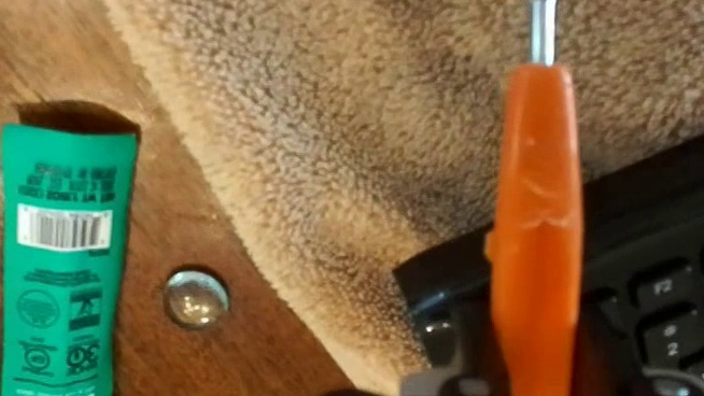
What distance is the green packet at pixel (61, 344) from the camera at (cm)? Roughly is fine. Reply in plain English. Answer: The green packet at pixel (61, 344) sits 21 centimeters from the camera.
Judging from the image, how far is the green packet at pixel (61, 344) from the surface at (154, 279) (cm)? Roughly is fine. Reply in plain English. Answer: The Euclidean distance from the green packet at pixel (61, 344) to the surface at (154, 279) measures 3 centimeters.
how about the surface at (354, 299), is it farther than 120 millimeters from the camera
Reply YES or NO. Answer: YES
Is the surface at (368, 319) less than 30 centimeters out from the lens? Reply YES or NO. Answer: YES
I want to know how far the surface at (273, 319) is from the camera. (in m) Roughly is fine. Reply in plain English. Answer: In camera coordinates, the surface at (273, 319) has a depth of 0.24 meters.
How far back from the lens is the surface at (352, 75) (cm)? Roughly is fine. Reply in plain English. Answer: Looking through the camera, the surface at (352, 75) is about 19 centimeters away.
